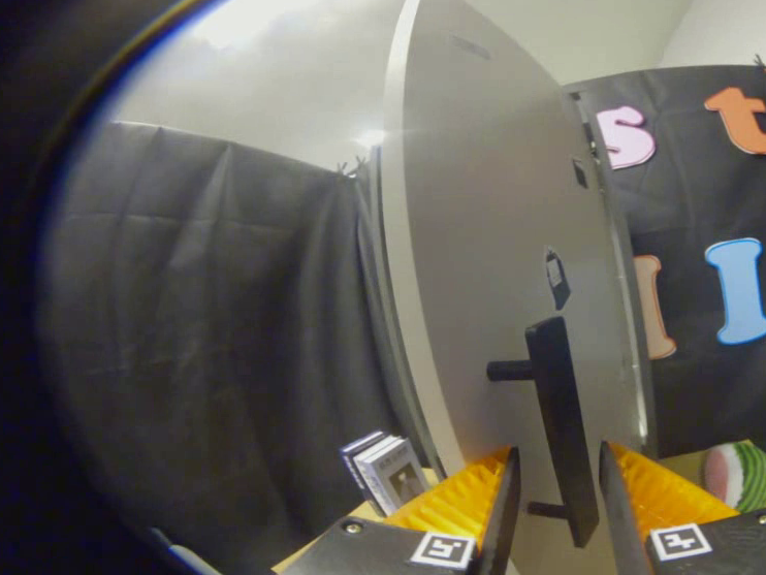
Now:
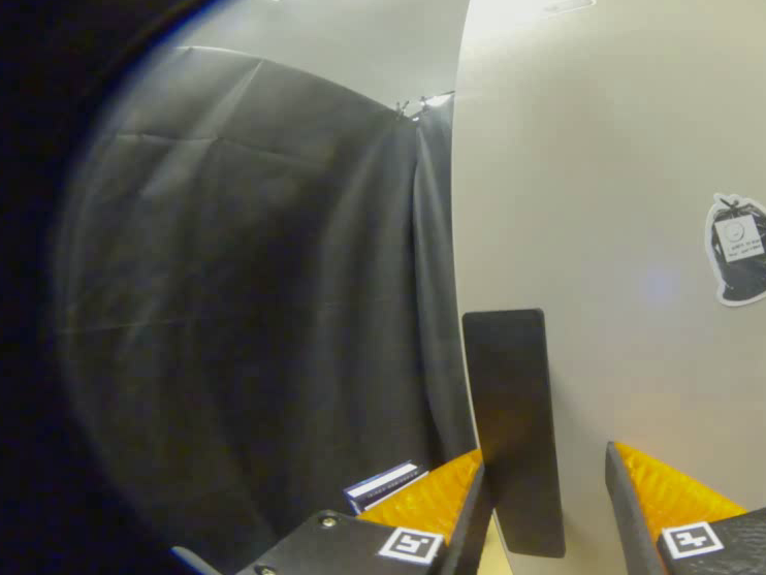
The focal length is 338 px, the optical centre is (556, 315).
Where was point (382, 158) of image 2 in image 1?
[333, 214]
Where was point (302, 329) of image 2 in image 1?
[292, 352]
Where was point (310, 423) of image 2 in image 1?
[304, 421]
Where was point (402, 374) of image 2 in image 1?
[368, 380]
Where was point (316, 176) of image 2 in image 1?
[285, 234]
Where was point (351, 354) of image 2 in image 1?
[329, 367]
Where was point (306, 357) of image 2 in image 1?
[296, 372]
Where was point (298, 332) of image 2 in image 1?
[289, 354]
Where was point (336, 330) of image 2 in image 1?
[316, 350]
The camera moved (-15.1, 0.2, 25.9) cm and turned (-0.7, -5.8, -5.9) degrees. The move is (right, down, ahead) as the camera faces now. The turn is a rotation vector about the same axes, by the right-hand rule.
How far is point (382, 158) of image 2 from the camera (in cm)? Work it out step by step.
In image 1: (333, 214)
Lens distortion: too large to triangulate
Depth by eye: about 77.7 cm
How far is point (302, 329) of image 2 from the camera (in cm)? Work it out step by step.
In image 1: (292, 352)
Lens distortion: too large to triangulate
Depth by eye: about 58.7 cm
